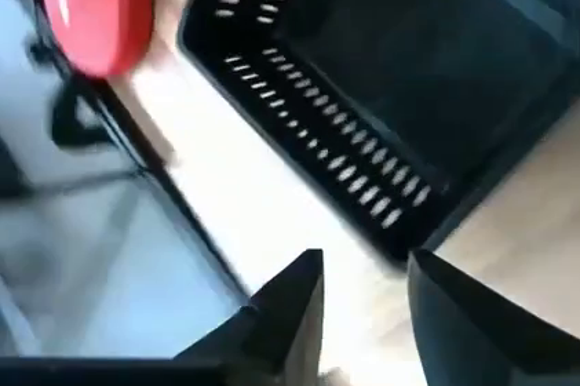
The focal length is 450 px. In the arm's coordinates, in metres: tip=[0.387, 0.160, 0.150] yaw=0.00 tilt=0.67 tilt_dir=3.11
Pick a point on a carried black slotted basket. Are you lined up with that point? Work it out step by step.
Carried black slotted basket: pixel (402, 54)
Where the gripper would land if it went straight down: (546, 152)
Offset right in the picture ≈ -0.064 m
Offset up in the picture ≈ 0.048 m
Picture right, in the arm's axes = (cos(yaw), sin(yaw)) = (cos(0.00), sin(0.00)) = (1.000, 0.000)
Picture up, in the arm's axes = (-sin(yaw), cos(yaw)) = (0.000, 1.000)
Move = offset right × picture right + offset up × picture up = -0.064 × (1.000, 0.000) + 0.048 × (0.000, 1.000) = (-0.064, 0.048) m
Goal = tip + move = (0.387, 0.160) + (-0.064, 0.048) = (0.323, 0.208) m
Length of the move = √((-0.064)² + 0.048²) = 0.080 m
Lined up (within 0.02 m)? 0.080 ≥ 0.02, so no
